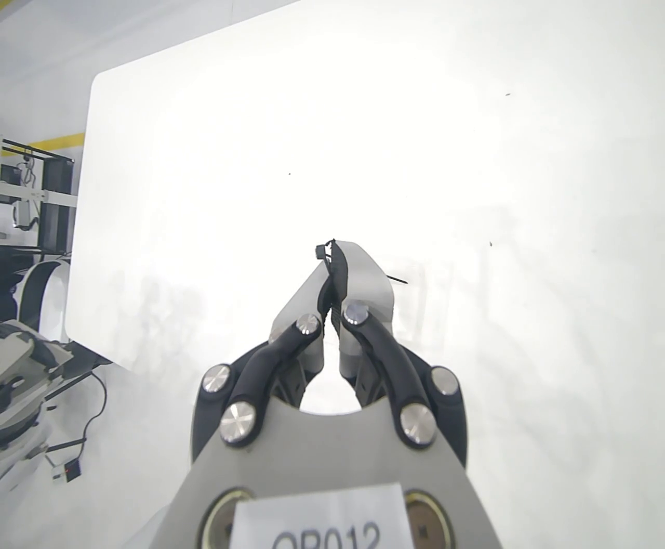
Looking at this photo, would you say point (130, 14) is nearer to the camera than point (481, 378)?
No
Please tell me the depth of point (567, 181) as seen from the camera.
Approximately 20.0 cm.
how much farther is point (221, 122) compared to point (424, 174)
I'd say 10.6 cm.
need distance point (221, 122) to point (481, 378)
It's about 46.5 cm.
